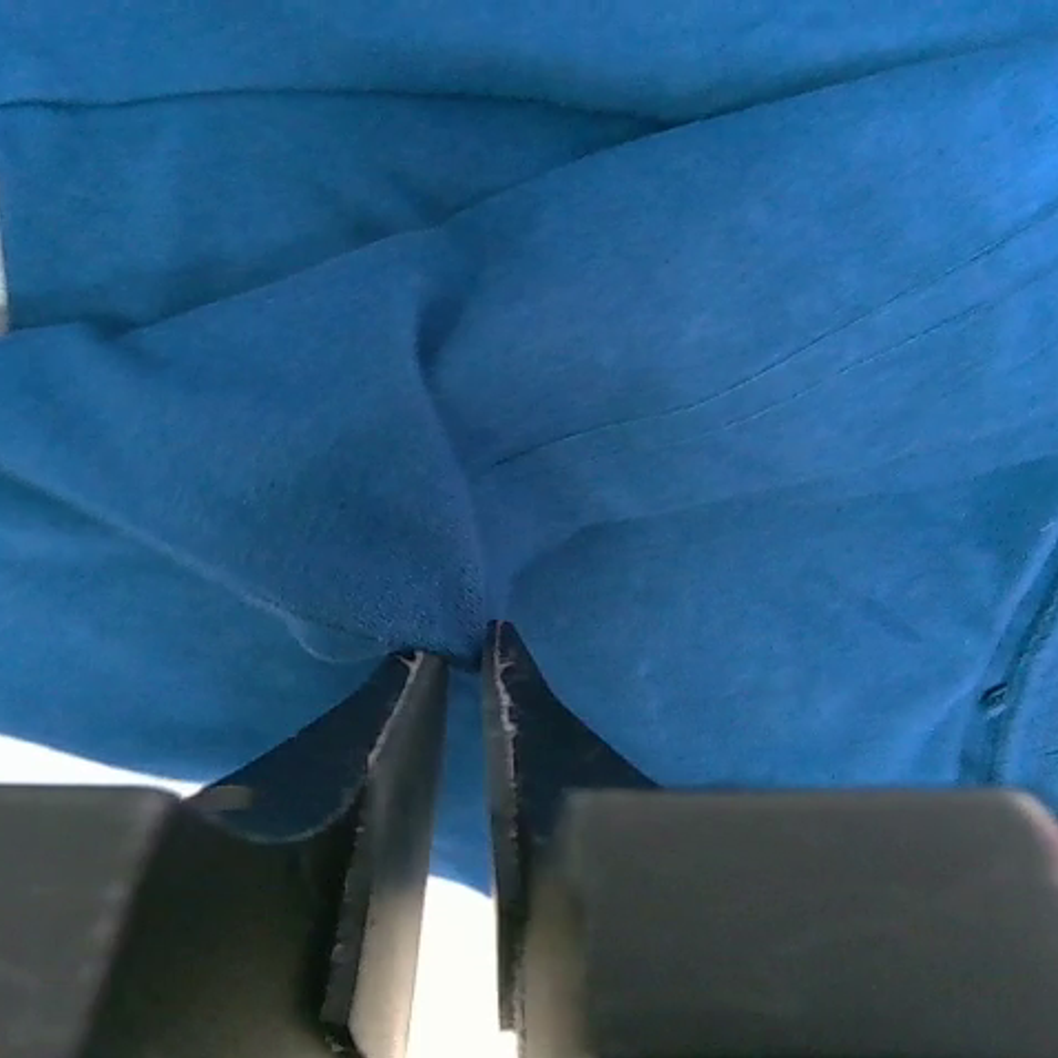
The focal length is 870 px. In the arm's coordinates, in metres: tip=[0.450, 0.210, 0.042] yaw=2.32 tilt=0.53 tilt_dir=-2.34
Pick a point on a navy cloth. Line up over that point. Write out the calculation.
Navy cloth: pixel (744, 348)
Where the gripper would land: (464, 640)
Error right in the image ≈ 0.043 m
Error up in the image ≈ 0.050 m
Image right, in the arm's axes = (cos(yaw), sin(yaw)) = (cos(2.32), sin(2.32)) = (-0.681, 0.732)
Image up, in the arm's axes = (-sin(yaw), cos(yaw)) = (-0.732, -0.681)
Move = error right · image right + error up · image up = 0.043 · (-0.681, 0.732) + 0.050 · (-0.732, -0.681) = (-0.066, -0.003) m
Target = tip + move = (0.450, 0.210) + (-0.066, -0.003) = (0.384, 0.207) m
Distance to move = √((-0.066)² + (-0.003)²) = 0.066 m
Lined up to begin with (within 0.02 m)? 0.066 ≥ 0.02, so no
